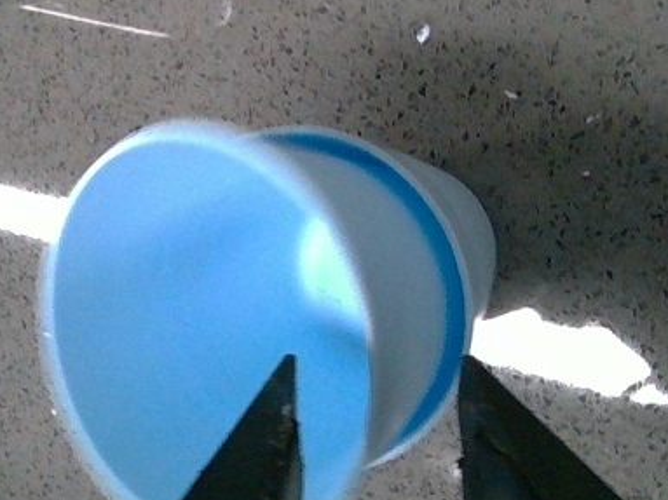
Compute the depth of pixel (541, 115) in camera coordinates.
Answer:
roughly 20.7 cm
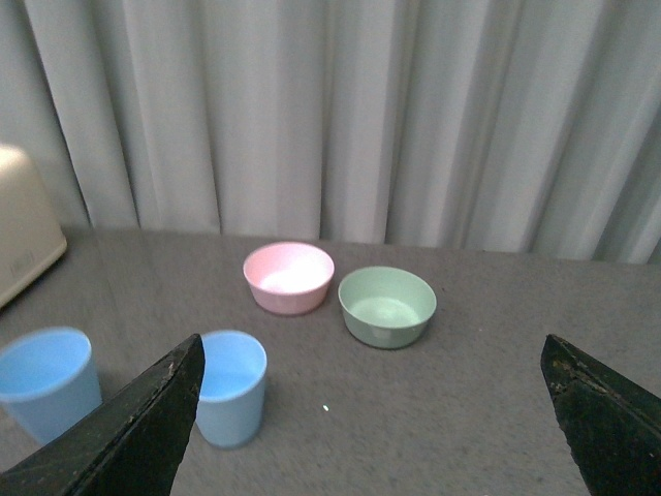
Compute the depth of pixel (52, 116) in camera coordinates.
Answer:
roughly 61.4 cm
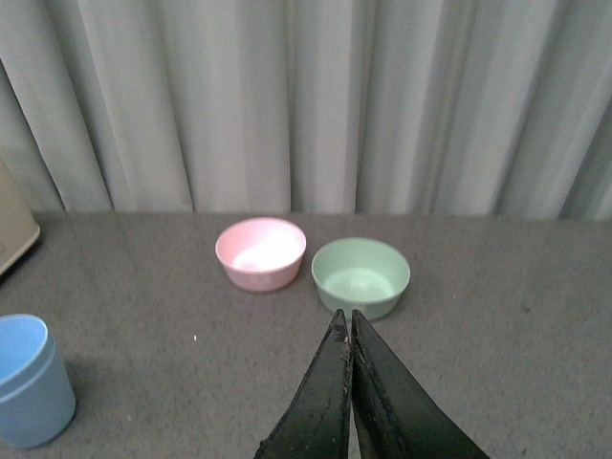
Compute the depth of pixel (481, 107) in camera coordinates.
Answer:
roughly 56.9 cm
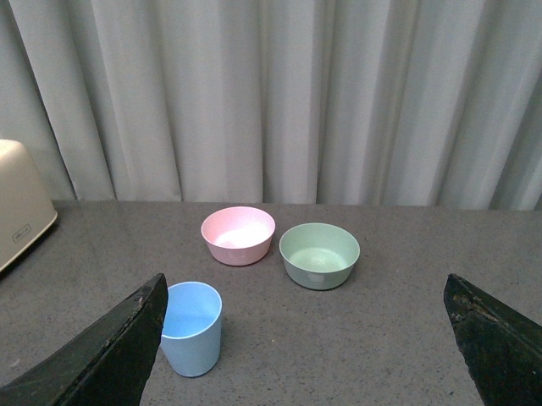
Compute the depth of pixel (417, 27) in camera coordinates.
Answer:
roughly 56.5 cm
